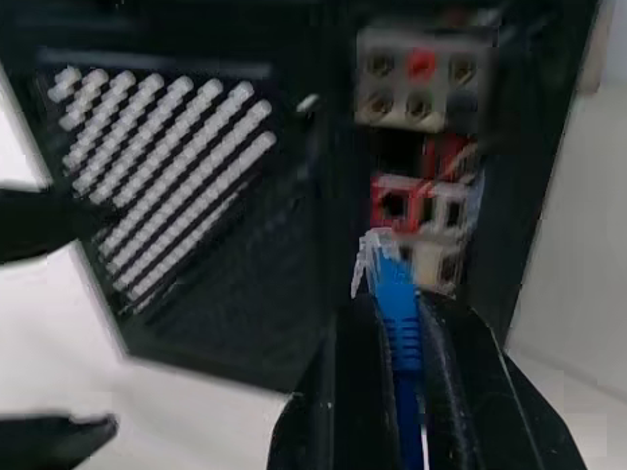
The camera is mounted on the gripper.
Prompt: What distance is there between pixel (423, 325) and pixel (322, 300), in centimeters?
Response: 13.6 cm.

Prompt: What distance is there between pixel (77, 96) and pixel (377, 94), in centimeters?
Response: 10.8 cm.

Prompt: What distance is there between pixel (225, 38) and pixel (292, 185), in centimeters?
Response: 5.1 cm.

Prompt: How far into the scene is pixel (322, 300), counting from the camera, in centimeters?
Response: 21.7 cm.

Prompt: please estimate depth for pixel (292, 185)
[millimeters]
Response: 186 mm.

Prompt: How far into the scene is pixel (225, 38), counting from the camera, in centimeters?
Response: 16.2 cm.

